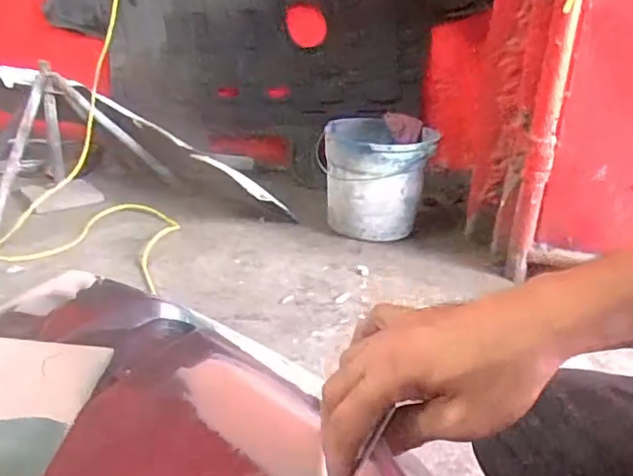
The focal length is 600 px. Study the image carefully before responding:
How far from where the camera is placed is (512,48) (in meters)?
1.179

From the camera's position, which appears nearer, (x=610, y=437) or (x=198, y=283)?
(x=610, y=437)

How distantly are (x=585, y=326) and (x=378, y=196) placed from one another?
101.9 cm

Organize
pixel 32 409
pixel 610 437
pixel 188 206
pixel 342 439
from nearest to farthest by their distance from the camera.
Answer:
pixel 32 409 → pixel 342 439 → pixel 610 437 → pixel 188 206

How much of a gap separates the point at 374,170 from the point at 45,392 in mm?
1110

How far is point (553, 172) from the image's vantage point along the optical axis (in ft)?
3.760

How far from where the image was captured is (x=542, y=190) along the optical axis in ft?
3.789

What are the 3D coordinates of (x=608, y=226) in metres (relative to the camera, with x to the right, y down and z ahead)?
(0.584, -0.024, 1.209)

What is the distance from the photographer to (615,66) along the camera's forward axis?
1086 mm

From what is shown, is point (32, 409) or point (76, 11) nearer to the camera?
point (32, 409)

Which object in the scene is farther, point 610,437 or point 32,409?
point 610,437

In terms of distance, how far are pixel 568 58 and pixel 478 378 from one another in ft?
2.975

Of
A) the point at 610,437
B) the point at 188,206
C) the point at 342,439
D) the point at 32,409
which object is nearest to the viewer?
the point at 32,409

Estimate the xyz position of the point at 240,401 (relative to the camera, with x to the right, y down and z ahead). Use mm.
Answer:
(-59, 126, 465)

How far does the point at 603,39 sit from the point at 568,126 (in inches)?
6.19

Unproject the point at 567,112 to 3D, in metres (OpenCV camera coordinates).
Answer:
(0.462, -0.230, 1.112)

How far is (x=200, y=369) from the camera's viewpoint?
1.552 feet

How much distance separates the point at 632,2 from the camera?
41.47 inches

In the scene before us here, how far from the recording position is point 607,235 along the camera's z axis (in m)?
1.218

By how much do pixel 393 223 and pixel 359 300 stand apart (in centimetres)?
32.4

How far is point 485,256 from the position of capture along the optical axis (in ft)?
4.412

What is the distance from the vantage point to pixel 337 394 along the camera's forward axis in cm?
37.7

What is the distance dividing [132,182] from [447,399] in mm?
1606
